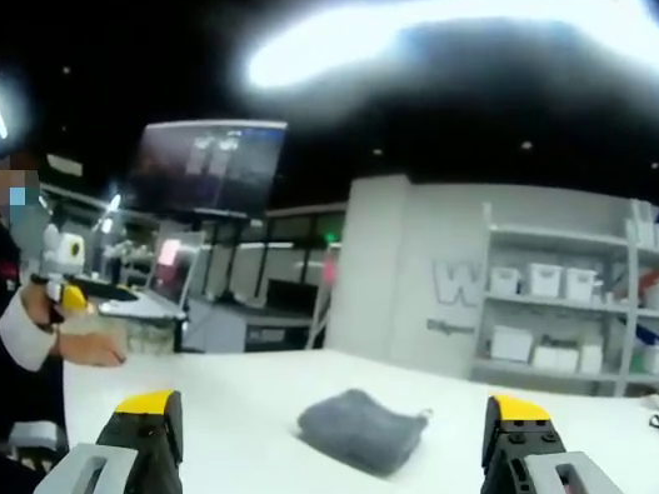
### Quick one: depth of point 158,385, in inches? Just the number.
17.1

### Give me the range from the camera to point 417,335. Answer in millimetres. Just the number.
2590

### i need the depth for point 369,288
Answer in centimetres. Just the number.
290.7

